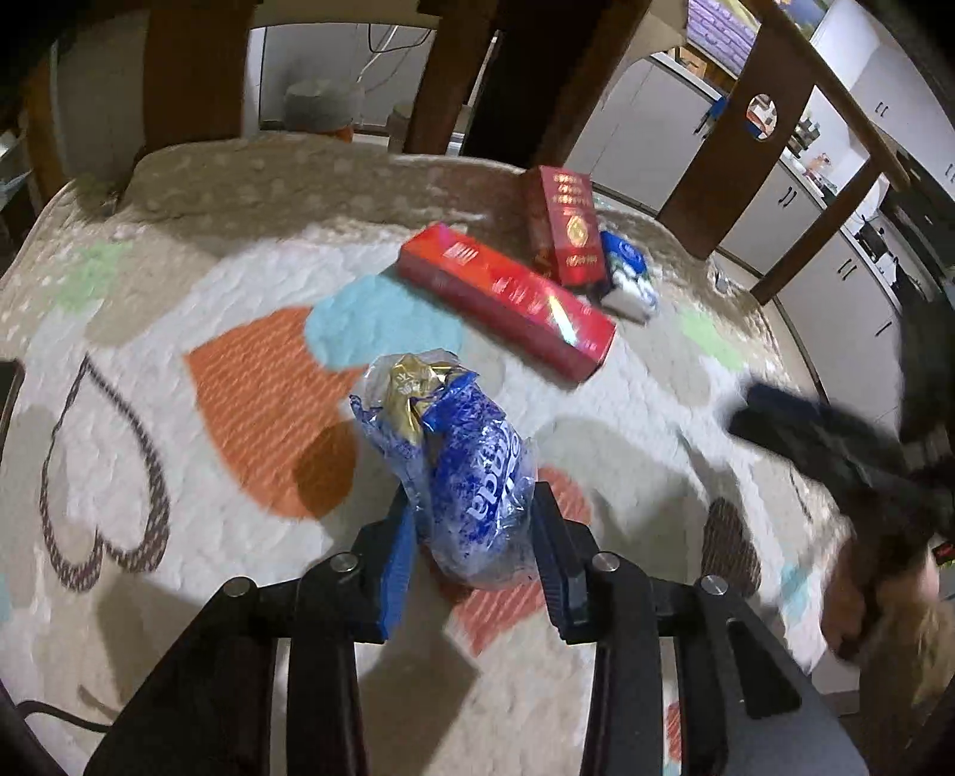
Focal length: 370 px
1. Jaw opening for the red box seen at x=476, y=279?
4.2 centimeters.
